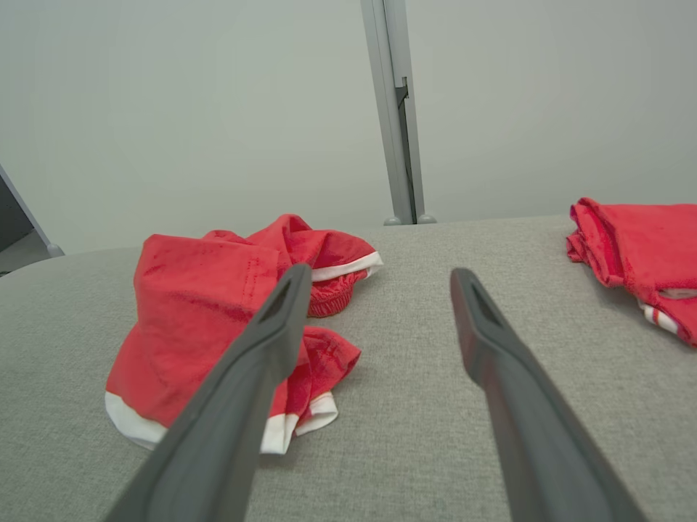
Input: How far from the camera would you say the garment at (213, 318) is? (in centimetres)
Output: 20.5 centimeters.
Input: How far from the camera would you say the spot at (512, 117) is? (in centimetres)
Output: 56.8 centimeters.
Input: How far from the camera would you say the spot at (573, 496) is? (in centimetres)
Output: 5.0 centimeters.
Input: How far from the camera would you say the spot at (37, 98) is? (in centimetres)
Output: 80.2 centimeters.
